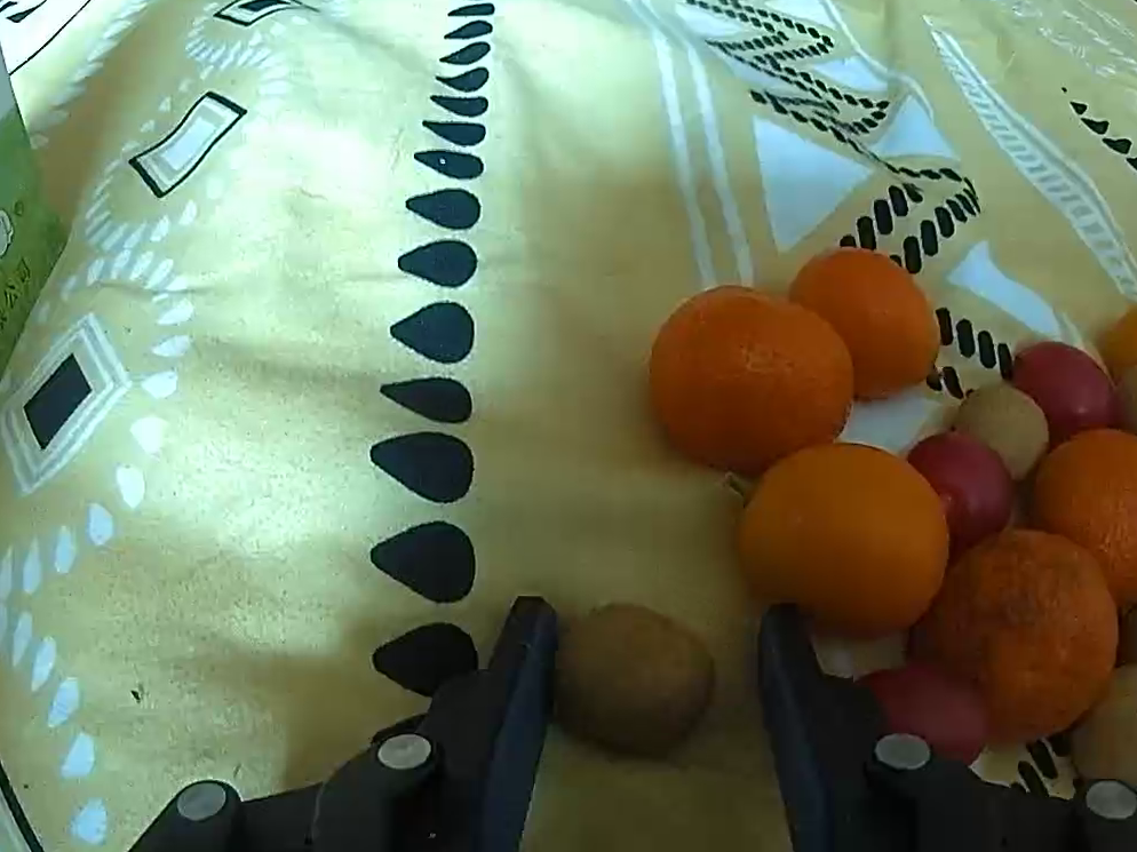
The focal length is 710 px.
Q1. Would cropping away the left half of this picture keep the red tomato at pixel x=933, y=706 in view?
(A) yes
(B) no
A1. (A) yes

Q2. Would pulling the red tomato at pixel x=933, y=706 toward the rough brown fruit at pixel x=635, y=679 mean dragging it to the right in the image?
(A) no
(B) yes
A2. (A) no

